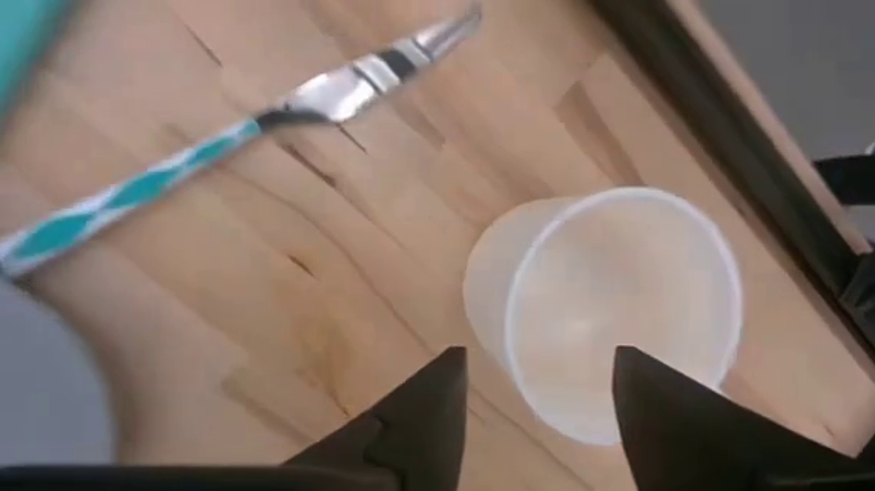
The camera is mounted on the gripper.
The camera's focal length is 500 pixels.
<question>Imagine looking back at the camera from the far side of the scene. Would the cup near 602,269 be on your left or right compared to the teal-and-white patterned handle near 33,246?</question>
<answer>Left.</answer>
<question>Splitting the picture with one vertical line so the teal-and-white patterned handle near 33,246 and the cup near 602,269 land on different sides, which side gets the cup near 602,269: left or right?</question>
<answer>Right.</answer>
